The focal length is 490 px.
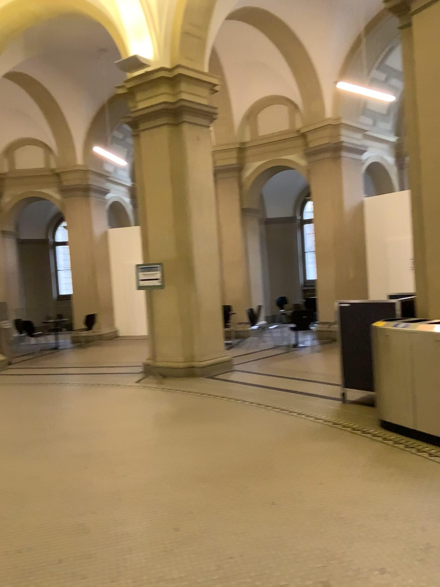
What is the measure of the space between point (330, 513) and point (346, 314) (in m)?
2.29

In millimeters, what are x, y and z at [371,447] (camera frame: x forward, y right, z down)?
(4145, 1275, 1316)

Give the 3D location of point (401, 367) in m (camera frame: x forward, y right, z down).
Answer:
(4.26, 1.57, 0.65)

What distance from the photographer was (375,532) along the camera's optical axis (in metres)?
2.84

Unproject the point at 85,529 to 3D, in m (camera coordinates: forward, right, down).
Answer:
(3.09, -0.86, 1.50)

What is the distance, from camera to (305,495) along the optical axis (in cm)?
334

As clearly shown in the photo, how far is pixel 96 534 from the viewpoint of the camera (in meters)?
3.02

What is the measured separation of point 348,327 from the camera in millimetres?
4980

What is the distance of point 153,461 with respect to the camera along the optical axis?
4145mm

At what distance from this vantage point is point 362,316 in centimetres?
486

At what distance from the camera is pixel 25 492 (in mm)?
3686

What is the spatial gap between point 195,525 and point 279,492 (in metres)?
0.67

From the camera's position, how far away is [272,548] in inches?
108

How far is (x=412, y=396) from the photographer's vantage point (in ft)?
13.9
